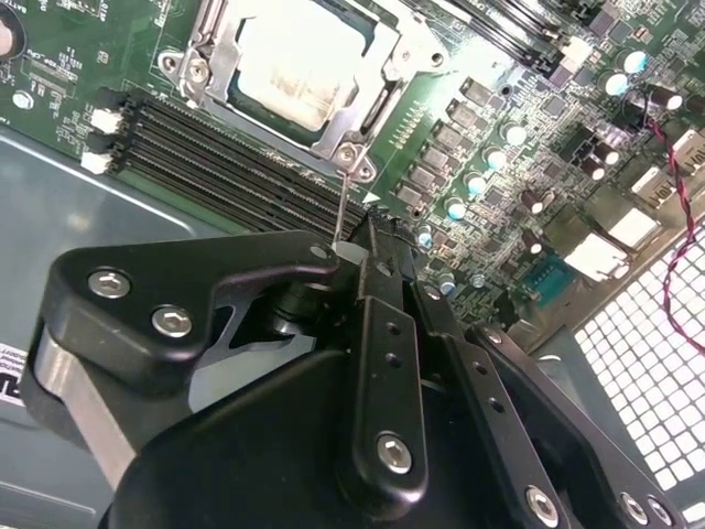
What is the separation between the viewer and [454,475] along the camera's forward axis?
2.80 inches

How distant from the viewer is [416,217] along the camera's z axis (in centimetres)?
21.3

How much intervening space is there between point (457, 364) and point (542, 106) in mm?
139

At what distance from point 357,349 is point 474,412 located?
0.024m

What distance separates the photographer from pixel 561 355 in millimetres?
203

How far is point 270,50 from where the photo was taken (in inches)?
6.61

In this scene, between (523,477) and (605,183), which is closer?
(523,477)

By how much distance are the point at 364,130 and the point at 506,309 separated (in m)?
0.118

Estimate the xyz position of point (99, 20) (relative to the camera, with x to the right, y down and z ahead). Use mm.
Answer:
(-99, -96, 171)

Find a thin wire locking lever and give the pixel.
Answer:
[343,204]

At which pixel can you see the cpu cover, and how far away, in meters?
(372, 107), 0.181 meters

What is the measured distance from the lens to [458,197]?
0.675 ft

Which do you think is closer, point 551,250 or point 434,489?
point 434,489

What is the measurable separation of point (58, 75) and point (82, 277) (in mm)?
162

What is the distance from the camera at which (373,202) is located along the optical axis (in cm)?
21.0

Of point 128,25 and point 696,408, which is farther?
point 128,25

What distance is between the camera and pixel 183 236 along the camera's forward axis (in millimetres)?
210

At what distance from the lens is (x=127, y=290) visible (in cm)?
7.1

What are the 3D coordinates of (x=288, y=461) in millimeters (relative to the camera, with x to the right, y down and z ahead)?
(-9, 28, 62)
